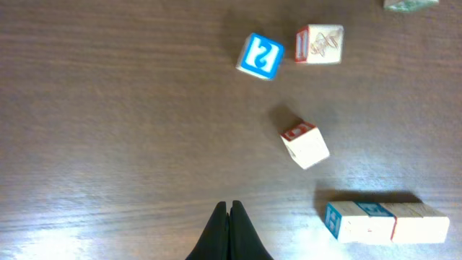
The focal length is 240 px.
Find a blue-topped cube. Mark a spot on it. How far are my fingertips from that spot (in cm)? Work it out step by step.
Where the fingertips would meet: pixel (229, 213), depth ≈ 9.5 cm
Blue-topped cube: pixel (260, 58), depth ≈ 19.7 cm
Forward = object depth − fingertip depth = 19.7 − 9.5 = 10.2 cm
Right of the fingertips ≈ 2.6 cm
Down from the fingertips ≈ -9.5 cm
Distance = √(forward² + right² + down²) = √(10.2² + 2.6² + (-9.5)²) = 14.2 cm
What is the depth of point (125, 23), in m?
0.209
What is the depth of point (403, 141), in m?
0.262
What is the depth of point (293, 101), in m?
0.239
